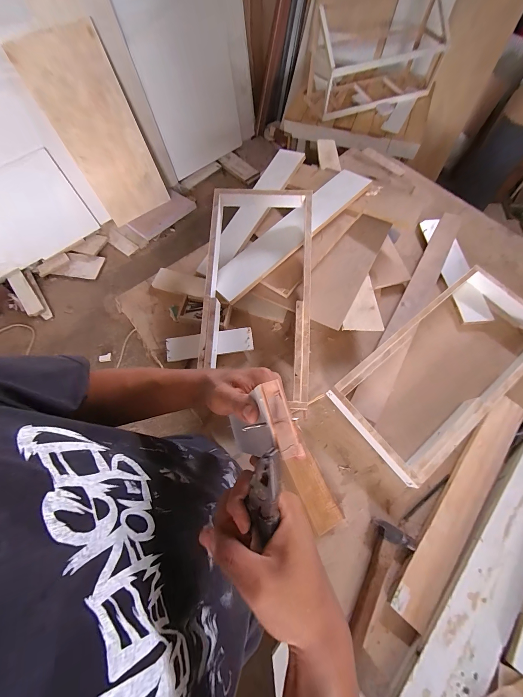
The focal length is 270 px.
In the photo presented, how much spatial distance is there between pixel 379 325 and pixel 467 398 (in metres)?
0.285

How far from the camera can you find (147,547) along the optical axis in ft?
0.886

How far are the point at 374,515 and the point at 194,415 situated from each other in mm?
480

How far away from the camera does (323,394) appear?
71.7 centimetres

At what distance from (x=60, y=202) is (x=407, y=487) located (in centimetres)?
209.6

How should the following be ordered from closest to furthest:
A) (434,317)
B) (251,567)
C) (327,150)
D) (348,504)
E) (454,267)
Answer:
1. (251,567)
2. (348,504)
3. (434,317)
4. (454,267)
5. (327,150)

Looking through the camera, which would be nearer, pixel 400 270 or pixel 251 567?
pixel 251 567

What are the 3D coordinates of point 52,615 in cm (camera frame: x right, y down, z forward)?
(-12.5, 15.9, 16.1)

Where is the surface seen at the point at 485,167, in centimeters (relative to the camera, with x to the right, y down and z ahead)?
(147.0, -119.2, 177.8)

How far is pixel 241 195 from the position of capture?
77.9cm

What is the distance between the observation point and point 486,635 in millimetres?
508

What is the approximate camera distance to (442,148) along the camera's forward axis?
1765 millimetres

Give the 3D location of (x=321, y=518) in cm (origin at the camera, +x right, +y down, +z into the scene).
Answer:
(13.3, 37.5, 59.7)

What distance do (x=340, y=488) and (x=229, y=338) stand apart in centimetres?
46.4

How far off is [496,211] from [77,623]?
8.443 feet

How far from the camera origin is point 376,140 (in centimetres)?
138.3

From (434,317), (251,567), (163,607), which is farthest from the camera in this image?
(434,317)

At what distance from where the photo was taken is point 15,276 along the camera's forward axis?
1570 millimetres

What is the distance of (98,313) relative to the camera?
5.290 feet

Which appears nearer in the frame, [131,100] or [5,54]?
[5,54]

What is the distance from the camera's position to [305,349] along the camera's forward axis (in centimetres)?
67.2

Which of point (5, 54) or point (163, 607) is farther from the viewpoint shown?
point (5, 54)

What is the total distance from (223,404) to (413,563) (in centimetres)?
59.5
